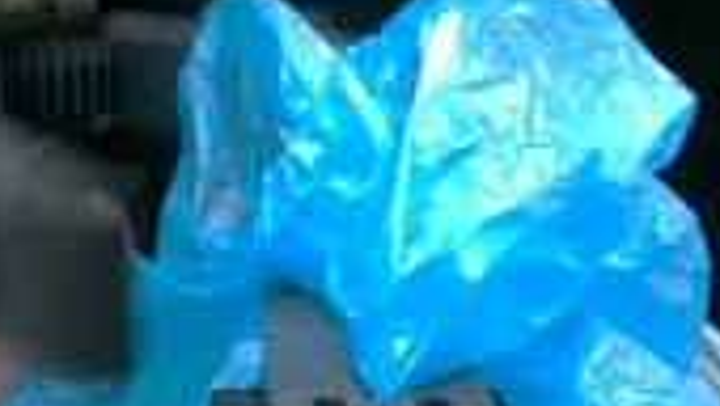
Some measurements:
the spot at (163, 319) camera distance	13.6 centimeters
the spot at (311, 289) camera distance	11.6 centimeters
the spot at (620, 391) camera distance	10.2 centimeters
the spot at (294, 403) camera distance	8.3 centimeters
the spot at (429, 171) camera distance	10.2 centimeters
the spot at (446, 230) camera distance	9.7 centimeters
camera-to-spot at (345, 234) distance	10.9 centimeters
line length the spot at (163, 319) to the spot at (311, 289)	3.2 centimeters
